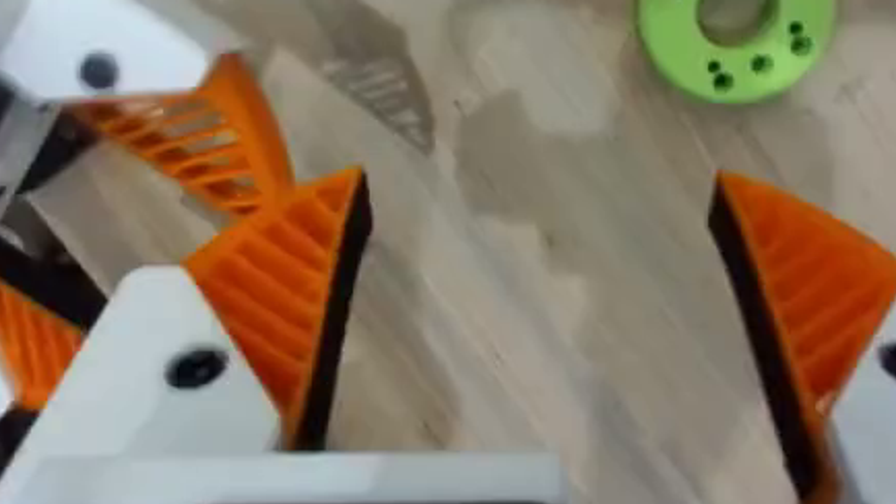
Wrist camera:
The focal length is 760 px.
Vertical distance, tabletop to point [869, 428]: 0.31 m
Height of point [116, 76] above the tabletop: 0.18 m
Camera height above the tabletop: 0.39 m
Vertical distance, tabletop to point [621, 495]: 0.00 m
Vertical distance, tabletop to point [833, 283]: 0.28 m
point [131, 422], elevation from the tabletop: 0.32 m
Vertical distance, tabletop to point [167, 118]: 0.16 m
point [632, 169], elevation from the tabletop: 0.00 m
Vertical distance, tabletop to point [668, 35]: 0.02 m
